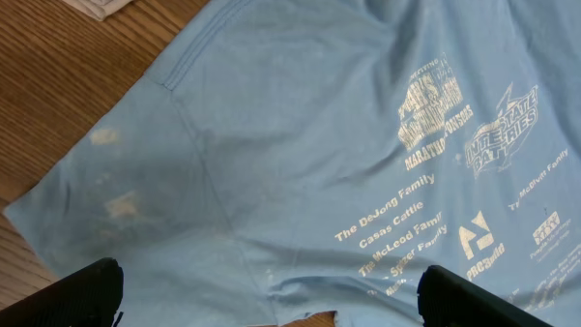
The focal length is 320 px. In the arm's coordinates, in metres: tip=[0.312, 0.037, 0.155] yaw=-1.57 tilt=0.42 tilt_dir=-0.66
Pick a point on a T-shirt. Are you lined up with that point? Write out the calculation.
T-shirt: at (334, 149)
Going straight down, the gripper lands at: (216, 181)
Gap right in the picture ≈ 0.102 m
Gap up in the picture ≈ 0.025 m
Picture right, in the arm's axes = (cos(yaw), sin(yaw)) = (cos(-1.57), sin(-1.57)) = (0.001, -1.000)
Picture up, in the arm's axes = (-sin(yaw), cos(yaw)) = (1.000, 0.001)
Move = gap right × picture right + gap up × picture up = 0.102 × (0.001, -1.000) + 0.025 × (1.000, 0.001) = (0.025, -0.102) m
New position = tip + move = (0.312, 0.037) + (0.025, -0.102) = (0.337, -0.065) m
Length of the move = √(0.025² + (-0.102)²) = 0.105 m
Lined up (within 0.02 m)? 0.105 ≥ 0.02, so no
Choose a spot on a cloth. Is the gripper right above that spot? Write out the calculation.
Cloth: at (99, 5)
Going straight down, the gripper lands at: (216, 181)
Gap right in the picture ≈ -0.078 m
Gap up in the picture ≈ 0.123 m
Picture right, in the arm's axes = (cos(yaw), sin(yaw)) = (cos(-1.57), sin(-1.57)) = (0.001, -1.000)
Picture up, in the arm's axes = (-sin(yaw), cos(yaw)) = (1.000, 0.001)
Move = gap right × picture right + gap up × picture up = -0.078 × (0.001, -1.000) + 0.123 × (1.000, 0.001) = (0.123, 0.078) m
New position = tip + move = (0.312, 0.037) + (0.123, 0.078) = (0.435, 0.115) m
Length of the move = √(0.123² + 0.078²) = 0.146 m
Lined up (within 0.02 m)? 0.146 ≥ 0.02, so no
